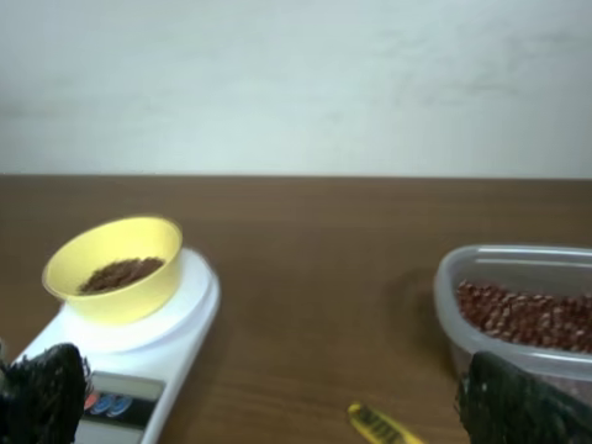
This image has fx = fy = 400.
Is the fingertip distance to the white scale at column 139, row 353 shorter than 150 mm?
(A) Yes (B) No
B
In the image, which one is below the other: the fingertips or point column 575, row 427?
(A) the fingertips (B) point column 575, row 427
B
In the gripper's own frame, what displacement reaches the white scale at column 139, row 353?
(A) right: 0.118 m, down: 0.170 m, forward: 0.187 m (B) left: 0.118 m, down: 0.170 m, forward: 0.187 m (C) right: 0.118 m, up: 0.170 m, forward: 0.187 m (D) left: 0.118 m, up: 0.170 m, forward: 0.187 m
B
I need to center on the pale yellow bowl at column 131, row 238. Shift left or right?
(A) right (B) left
B
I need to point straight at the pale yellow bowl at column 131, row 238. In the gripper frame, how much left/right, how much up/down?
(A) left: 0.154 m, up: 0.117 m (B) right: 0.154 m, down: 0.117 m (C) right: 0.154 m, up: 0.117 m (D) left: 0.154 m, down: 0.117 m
D
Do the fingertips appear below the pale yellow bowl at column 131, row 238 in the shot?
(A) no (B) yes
B
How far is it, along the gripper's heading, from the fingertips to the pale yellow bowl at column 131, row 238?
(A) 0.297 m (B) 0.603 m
A
